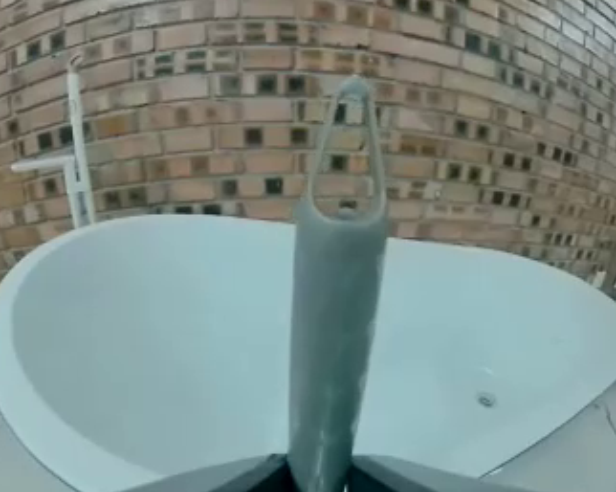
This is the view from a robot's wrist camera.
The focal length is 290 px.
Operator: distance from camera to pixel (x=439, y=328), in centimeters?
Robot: approximately 80.6 centimeters
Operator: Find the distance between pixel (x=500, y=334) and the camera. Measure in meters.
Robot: approximately 0.747 meters
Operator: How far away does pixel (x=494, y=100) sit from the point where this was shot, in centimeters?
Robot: approximately 71.2 centimeters
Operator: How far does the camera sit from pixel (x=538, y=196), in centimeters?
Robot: approximately 83.0 centimeters
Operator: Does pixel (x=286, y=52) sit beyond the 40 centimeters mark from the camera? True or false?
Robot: true
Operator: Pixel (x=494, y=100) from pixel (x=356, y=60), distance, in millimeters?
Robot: approximately 400 millimeters
